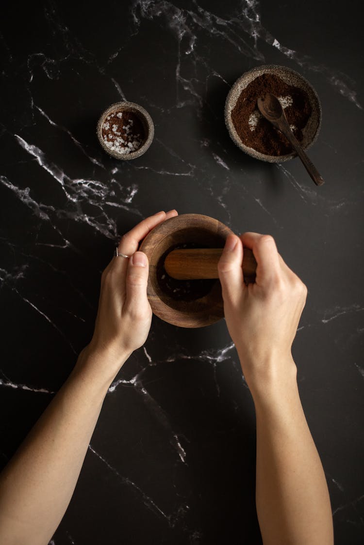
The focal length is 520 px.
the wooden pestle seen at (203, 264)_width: 30 millimeters.
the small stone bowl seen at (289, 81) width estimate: 104 millimeters.
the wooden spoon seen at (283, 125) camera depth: 561 millimeters.
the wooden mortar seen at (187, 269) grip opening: 115 millimeters.
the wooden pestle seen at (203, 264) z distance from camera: 501 millimeters.
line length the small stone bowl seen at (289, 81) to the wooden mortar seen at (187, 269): 248 millimeters.
